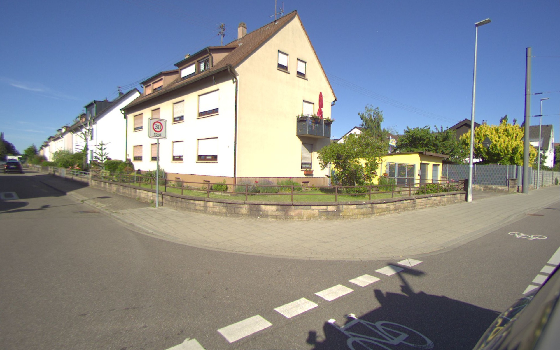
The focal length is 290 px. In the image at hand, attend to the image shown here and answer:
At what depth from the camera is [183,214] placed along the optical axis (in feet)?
29.0

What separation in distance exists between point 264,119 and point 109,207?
9.51 metres

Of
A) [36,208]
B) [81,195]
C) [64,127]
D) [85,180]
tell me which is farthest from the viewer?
[64,127]

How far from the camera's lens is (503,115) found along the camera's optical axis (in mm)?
33687

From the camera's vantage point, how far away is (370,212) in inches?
357

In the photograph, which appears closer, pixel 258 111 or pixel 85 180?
pixel 258 111

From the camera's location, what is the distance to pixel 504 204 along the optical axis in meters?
13.2

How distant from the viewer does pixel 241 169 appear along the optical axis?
51.9 ft

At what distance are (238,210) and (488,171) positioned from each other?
24.3 meters

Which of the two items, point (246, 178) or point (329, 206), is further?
point (246, 178)

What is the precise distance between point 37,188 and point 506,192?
30751 millimetres

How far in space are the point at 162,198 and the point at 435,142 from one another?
97.9ft

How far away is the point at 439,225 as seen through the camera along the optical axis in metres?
8.10

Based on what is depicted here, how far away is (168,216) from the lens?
854 cm

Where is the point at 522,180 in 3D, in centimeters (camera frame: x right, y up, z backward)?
(2062, -75, -2420)

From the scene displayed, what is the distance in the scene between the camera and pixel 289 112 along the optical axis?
1837 cm

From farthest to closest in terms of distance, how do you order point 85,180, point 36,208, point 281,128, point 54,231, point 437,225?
point 85,180, point 281,128, point 36,208, point 437,225, point 54,231

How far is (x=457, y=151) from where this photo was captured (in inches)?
1192

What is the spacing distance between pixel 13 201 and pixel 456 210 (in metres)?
17.4

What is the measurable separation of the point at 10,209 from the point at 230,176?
29.8 feet

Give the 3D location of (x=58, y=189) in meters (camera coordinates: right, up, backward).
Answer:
(-12.69, -0.99, -16.88)

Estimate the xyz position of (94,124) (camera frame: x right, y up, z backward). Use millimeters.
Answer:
(-23760, 5905, -37870)

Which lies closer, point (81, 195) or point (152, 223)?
point (152, 223)
